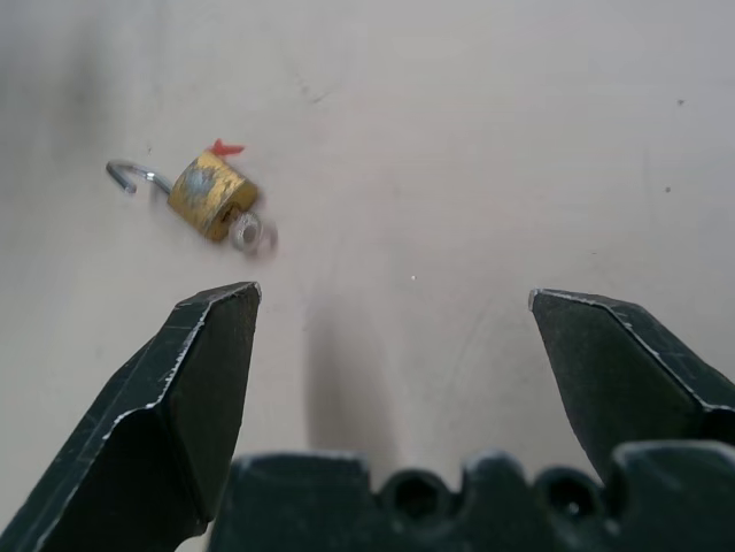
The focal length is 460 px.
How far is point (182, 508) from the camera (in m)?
0.065
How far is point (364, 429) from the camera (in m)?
0.116
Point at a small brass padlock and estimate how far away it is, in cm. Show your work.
Location: (213, 196)
Endpoints: (181, 217), (216, 156)
Size in the image = sqrt((216 - 181)^2 + (217 - 156)^2) = 70 px
Real size ≈ 2.5 cm
Depth = focal length * real size / size in the image = 460 * 2.5 / 70 = 16.4 cm
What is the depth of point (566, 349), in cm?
8.7
